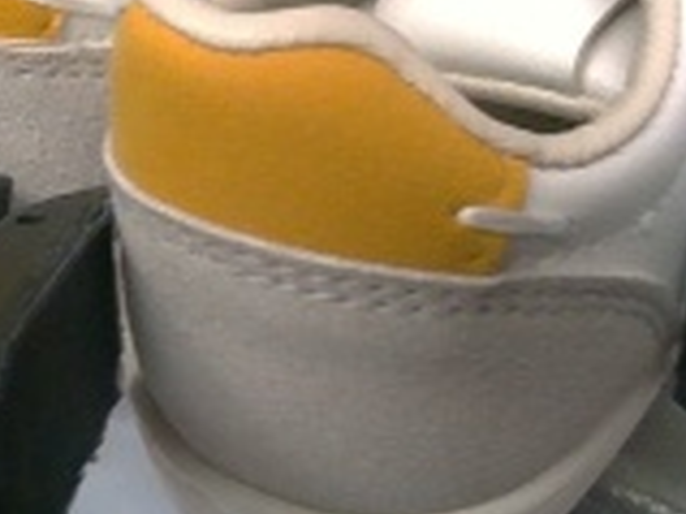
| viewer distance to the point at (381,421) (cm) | 8.3 |
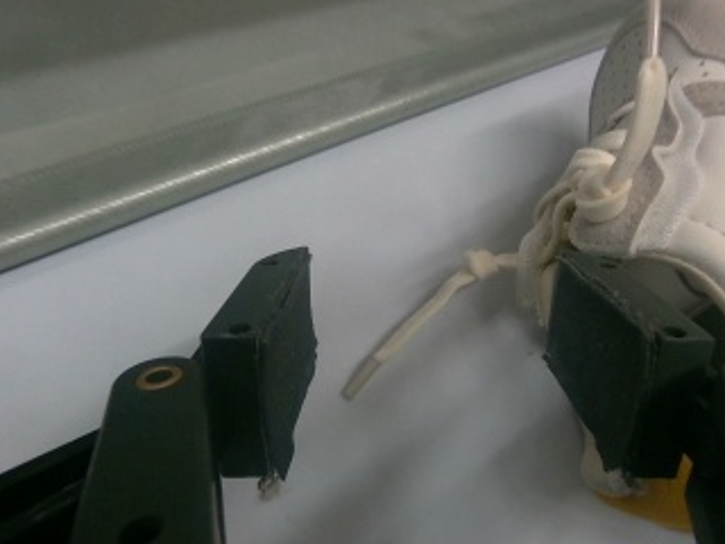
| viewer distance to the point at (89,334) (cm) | 13.2 |
